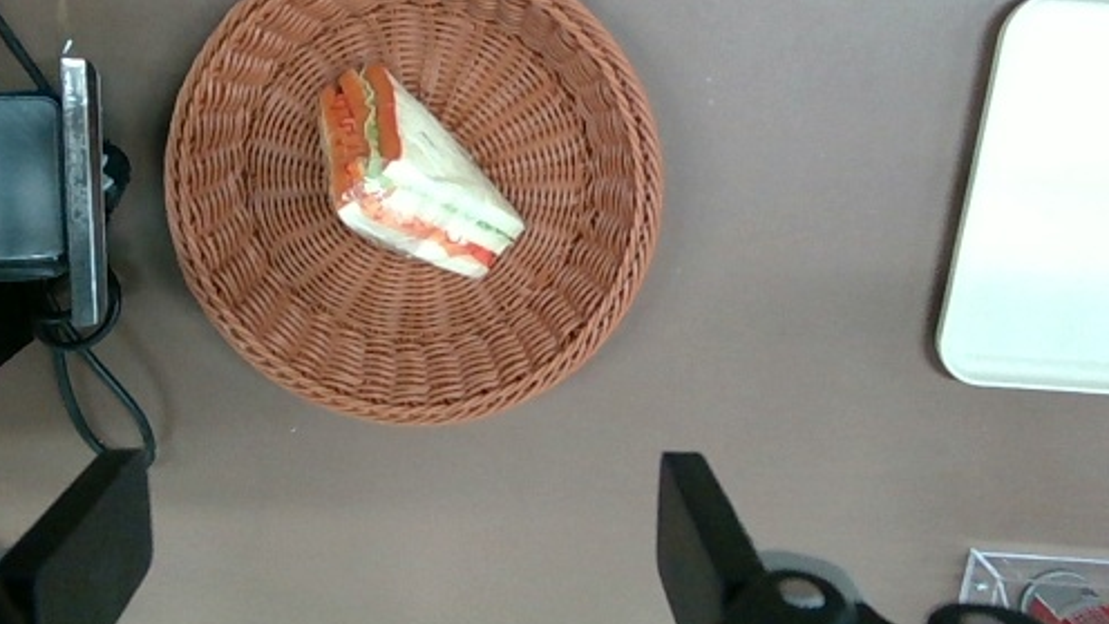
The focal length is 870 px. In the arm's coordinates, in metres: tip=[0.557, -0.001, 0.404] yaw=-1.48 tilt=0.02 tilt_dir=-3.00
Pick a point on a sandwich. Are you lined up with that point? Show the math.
Sandwich: pixel (419, 182)
Where the gripper would land: (448, 180)
Error right in the picture ~ -0.015 m
Error up in the picture ~ 0.002 m
Picture right, in the arm's axes = (cos(yaw), sin(yaw)) = (cos(-1.48), sin(-1.48)) = (0.091, -0.996)
Picture up, in the arm's axes = (-sin(yaw), cos(yaw)) = (0.996, 0.091)
Move = error right * picture right + error up * picture up = -0.015 * (0.091, -0.996) + 0.002 * (0.996, 0.091) = (0.001, 0.015) m
New position = tip + move = (0.557, -0.001) + (0.001, 0.015) = (0.558, 0.014) m
Distance to move = sqrt(0.001**2 + 0.015**2) = 0.015 m
Lined up (within 0.02 m)? 0.015 < 0.02, so yes
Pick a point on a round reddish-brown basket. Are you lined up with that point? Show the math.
Round reddish-brown basket: pixel (582, 287)
Where the gripper would land: (448, 180)
Error right in the picture ~ 0.080 m
Error up in the picture ~ -0.082 m
Picture right, in the arm's axes = (cos(yaw), sin(yaw)) = (cos(-1.48), sin(-1.48)) = (0.091, -0.996)
Picture up, in the arm's axes = (-sin(yaw), cos(yaw)) = (0.996, 0.091)
Move = error right * picture right + error up * picture up = 0.080 * (0.091, -0.996) + (-0.082) * (0.996, 0.091) = (-0.074, -0.087) m
New position = tip + move = (0.557, -0.001) + (-0.074, -0.087) = (0.483, -0.088) m
Distance to move = sqrt((-0.074)**2 + (-0.087)**2) = 0.114 m
Lined up (within 0.02 m)? 0.114 >= 0.02, so no
